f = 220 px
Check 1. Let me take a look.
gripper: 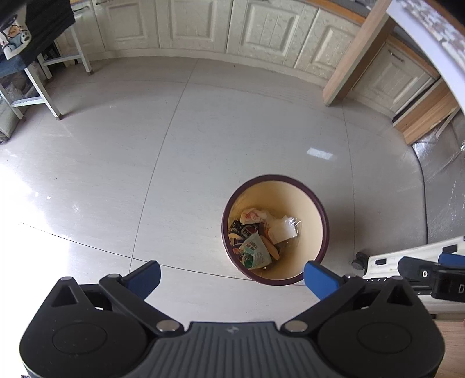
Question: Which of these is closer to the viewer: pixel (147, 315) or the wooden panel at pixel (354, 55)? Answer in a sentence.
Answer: Checking pixel (147, 315) against the wooden panel at pixel (354, 55), the one with less depth is pixel (147, 315).

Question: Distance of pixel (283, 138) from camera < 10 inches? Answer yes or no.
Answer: No

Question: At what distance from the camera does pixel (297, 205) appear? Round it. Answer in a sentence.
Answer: Measured from the camera, pixel (297, 205) is 21 inches away.

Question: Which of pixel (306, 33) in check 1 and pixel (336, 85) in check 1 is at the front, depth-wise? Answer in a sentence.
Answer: Depth-wise, of pixel (306, 33) in check 1 and pixel (336, 85) in check 1, the nearer is pixel (306, 33) in check 1.

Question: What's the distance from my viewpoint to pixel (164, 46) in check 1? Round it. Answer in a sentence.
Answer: In camera coordinates, pixel (164, 46) in check 1 has a depth of 33 inches.

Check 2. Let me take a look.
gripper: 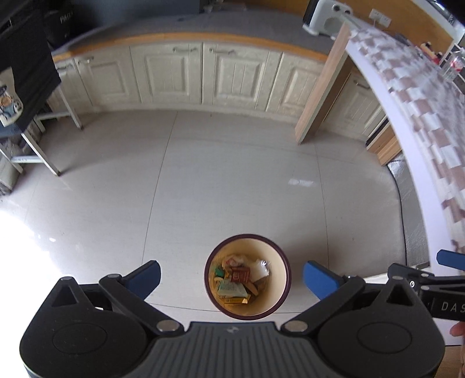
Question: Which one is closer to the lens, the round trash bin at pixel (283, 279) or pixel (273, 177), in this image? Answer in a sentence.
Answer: Looking at the round trash bin at pixel (283, 279) and pixel (273, 177), the camera sits closer to the round trash bin at pixel (283, 279).

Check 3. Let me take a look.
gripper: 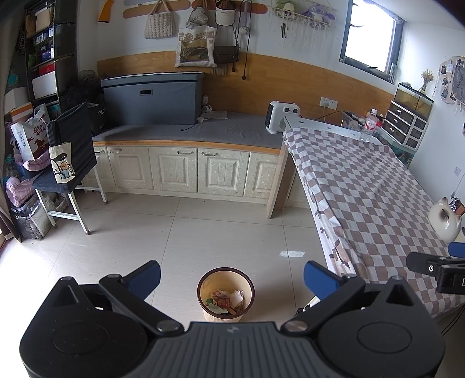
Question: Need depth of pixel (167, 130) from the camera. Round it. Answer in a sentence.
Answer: From the lens, pixel (167, 130) is about 54 inches away.

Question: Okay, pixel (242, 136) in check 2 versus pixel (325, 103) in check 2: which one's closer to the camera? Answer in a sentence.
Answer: Checking pixel (242, 136) in check 2 against pixel (325, 103) in check 2, the one with less depth is pixel (325, 103) in check 2.

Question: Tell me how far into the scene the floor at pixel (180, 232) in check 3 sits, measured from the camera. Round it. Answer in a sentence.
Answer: Relative to the camera, the floor at pixel (180, 232) in check 3 sits at a depth of 56 inches.

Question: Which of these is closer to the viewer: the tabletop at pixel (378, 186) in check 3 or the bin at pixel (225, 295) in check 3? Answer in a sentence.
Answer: Depth-wise, of the tabletop at pixel (378, 186) in check 3 and the bin at pixel (225, 295) in check 3, the nearer is the tabletop.

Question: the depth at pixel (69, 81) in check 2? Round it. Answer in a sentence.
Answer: Pixel (69, 81) in check 2 sits 31 inches from the camera.

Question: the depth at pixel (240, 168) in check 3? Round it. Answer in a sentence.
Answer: From where the picture was taken, pixel (240, 168) in check 3 is about 58 inches away.

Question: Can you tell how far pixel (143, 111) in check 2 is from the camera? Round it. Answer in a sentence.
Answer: Seen from the camera, pixel (143, 111) in check 2 lies at a depth of 43 inches.

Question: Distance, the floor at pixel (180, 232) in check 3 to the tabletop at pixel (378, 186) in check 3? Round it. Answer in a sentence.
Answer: The estimated distance from the tabletop at pixel (378, 186) in check 3 to the floor at pixel (180, 232) in check 3 is 46 inches.

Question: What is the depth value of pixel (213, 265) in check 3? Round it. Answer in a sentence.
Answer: The picture puts pixel (213, 265) in check 3 at a depth of 49 inches.

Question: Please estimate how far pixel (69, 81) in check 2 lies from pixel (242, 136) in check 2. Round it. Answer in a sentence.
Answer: The segment joining pixel (69, 81) in check 2 and pixel (242, 136) in check 2 has a length of 42 inches.

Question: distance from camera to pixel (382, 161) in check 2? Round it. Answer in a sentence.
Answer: Pixel (382, 161) in check 2 sits 44 inches from the camera.

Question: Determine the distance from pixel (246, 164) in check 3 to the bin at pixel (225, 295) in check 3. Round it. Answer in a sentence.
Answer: The distance from pixel (246, 164) in check 3 to the bin at pixel (225, 295) in check 3 is 33 inches.

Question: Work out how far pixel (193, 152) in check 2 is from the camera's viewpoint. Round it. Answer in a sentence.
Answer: The depth of pixel (193, 152) in check 2 is 40 inches.

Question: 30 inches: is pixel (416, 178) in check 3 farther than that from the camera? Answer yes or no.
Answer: Yes

